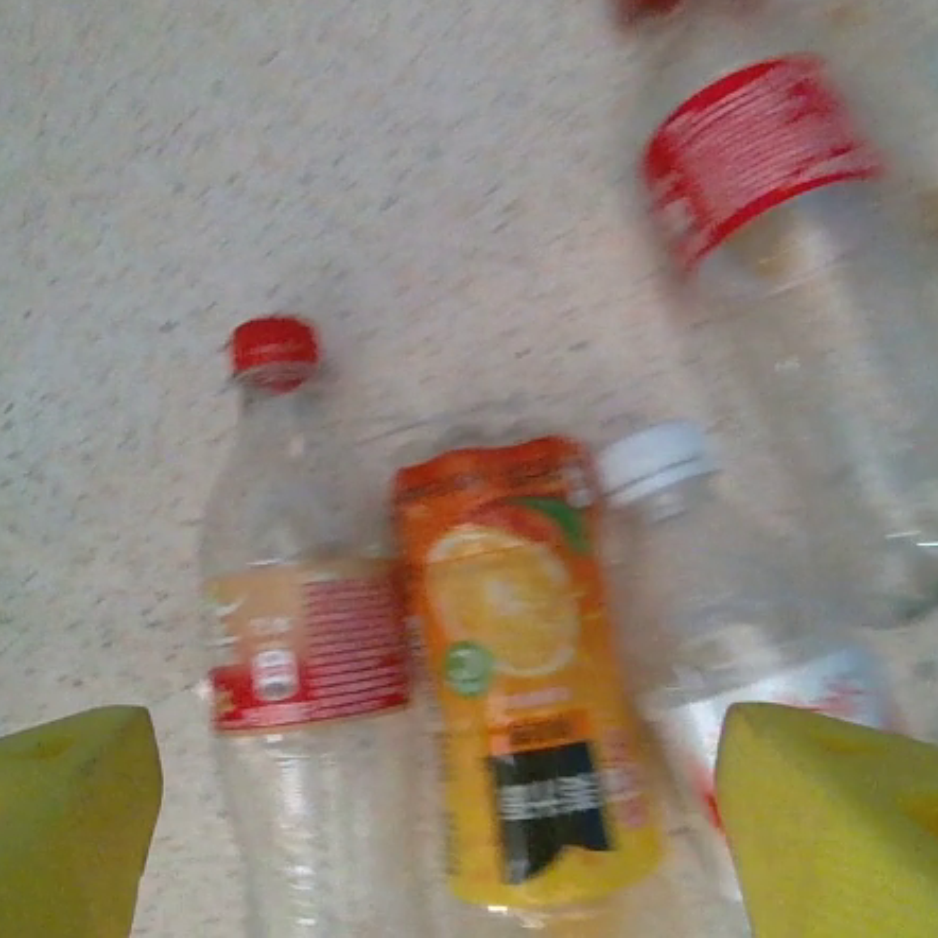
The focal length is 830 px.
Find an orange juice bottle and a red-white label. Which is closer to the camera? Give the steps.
Orange juice bottle: pixel (550, 811), depth ≈ 21.1 cm
Red-white label: pixel (767, 136), depth ≈ 23.6 cm
Comparison: 21.1 < 23.6
Closer to the camera: orange juice bottle
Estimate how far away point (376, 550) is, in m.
0.291
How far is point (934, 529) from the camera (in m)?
0.208
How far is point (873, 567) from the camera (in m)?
0.216
